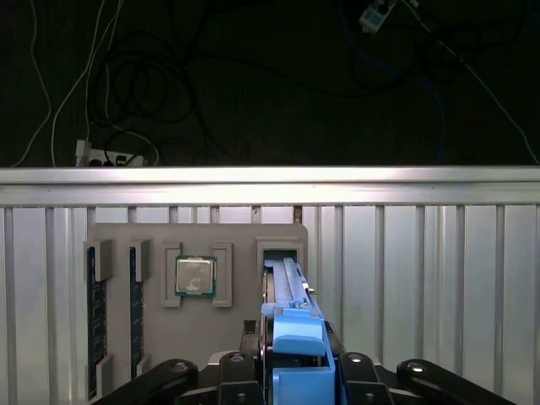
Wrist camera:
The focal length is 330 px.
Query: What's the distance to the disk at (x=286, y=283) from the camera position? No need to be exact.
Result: ~196 millimeters.
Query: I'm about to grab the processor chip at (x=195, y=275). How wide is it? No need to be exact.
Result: ~35 millimeters.
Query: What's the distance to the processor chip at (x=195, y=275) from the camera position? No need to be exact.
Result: ~301 millimeters.
